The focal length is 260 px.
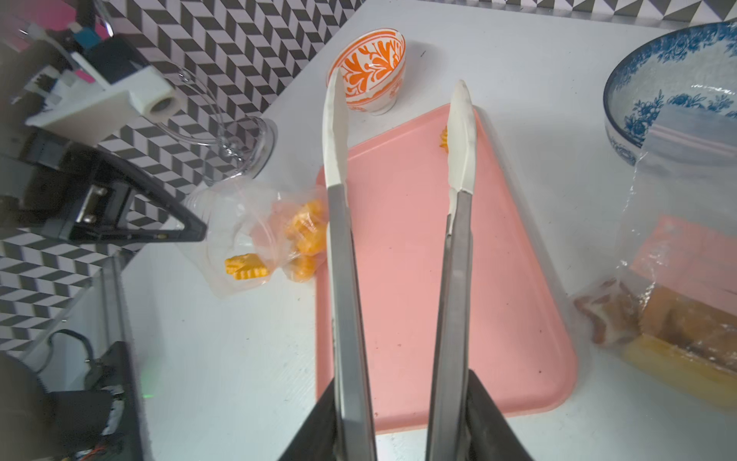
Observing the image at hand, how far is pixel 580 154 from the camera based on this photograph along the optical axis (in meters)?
0.253

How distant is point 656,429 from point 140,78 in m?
0.430

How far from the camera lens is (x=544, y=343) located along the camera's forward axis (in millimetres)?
197

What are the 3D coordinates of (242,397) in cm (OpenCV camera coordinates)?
(-15.7, 15.9, 27.9)

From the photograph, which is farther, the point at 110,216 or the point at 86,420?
the point at 86,420

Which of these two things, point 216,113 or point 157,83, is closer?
point 157,83

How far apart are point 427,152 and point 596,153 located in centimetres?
16.8

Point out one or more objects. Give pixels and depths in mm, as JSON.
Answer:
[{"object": "yellow-orange cookies", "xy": [304, 228], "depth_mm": 284}]

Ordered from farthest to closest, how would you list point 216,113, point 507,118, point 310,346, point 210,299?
1. point 216,113
2. point 210,299
3. point 507,118
4. point 310,346

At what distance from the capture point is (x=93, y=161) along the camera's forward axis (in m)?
0.190

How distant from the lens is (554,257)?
0.224m

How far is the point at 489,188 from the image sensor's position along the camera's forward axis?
0.878 ft

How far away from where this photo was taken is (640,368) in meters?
0.173

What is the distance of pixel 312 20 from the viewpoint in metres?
0.538

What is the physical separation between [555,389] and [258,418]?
27.3 centimetres

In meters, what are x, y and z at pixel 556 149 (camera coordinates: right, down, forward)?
(0.173, -0.087, 0.263)

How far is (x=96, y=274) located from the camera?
48.8cm

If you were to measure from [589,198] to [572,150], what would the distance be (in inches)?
2.10
